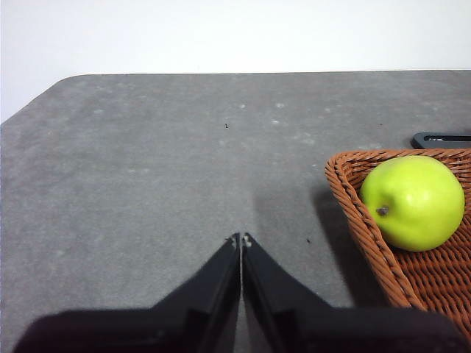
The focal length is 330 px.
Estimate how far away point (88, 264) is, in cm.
27.6
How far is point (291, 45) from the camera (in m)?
0.716
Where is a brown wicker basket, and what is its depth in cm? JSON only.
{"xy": [430, 279], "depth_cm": 24.4}
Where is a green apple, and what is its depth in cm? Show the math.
Pixel: (413, 196)
Endpoints: (391, 158), (440, 243)
Size in pixels = sqrt((440 - 391)^2 + (243 - 158)^2) = 98 px
Actual size ≈ 7.0 cm
Distance = focal length * actual size / size in pixels = 330 * 7.0 / 98 = 23.6 cm
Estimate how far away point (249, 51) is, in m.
0.717
